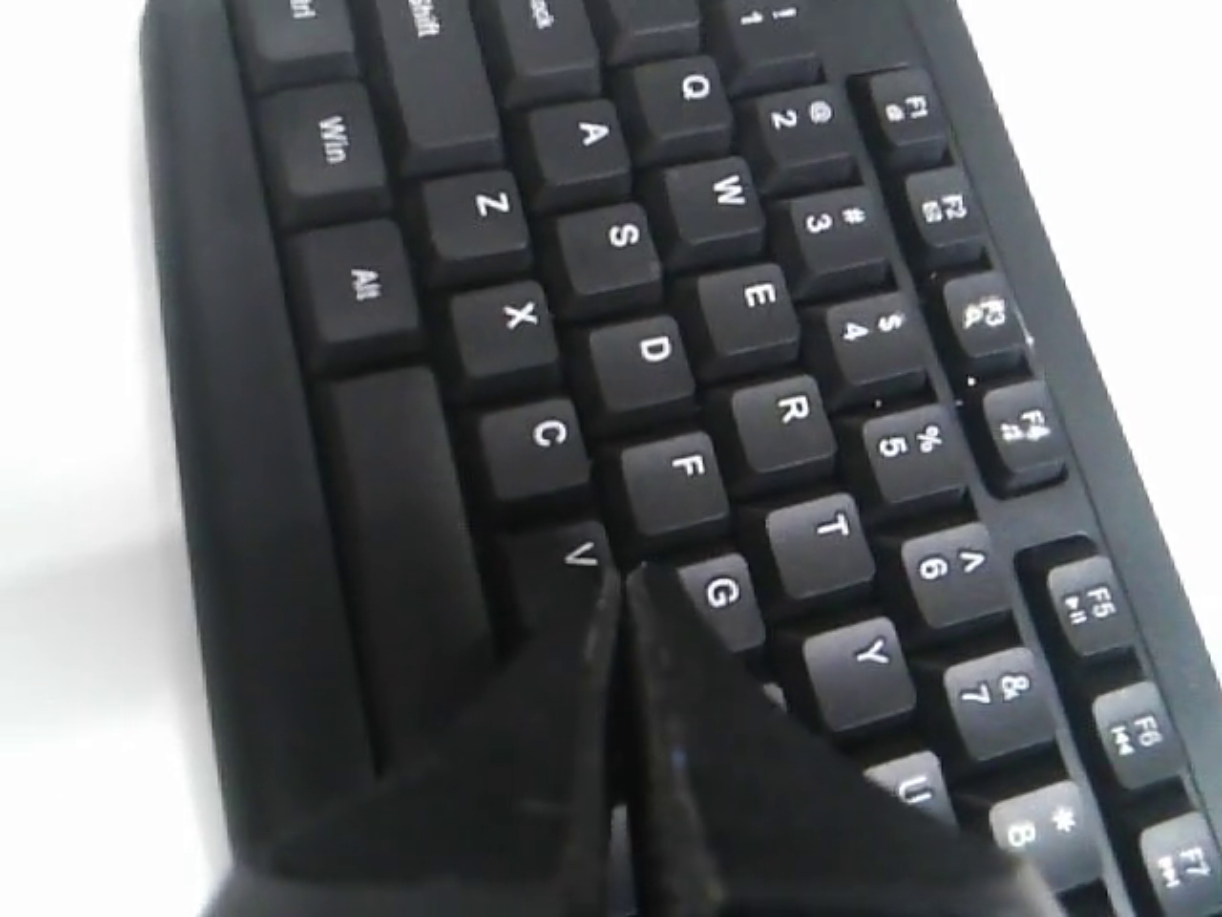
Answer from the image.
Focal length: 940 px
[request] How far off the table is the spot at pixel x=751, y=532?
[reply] approx. 0.8 inches
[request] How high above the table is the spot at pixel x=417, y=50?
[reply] approx. 0.7 inches
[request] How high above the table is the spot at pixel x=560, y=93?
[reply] approx. 0.7 inches
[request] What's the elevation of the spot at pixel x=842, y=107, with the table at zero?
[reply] approx. 0.8 inches
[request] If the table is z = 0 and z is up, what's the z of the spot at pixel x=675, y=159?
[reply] approx. 0.7 inches
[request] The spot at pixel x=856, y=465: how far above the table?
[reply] approx. 0.8 inches
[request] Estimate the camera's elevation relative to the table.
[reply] approx. 6.1 inches
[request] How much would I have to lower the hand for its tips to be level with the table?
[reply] approx. 1.2 inches
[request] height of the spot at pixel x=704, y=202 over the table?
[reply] approx. 0.8 inches
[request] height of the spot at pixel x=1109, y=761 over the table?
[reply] approx. 0.9 inches
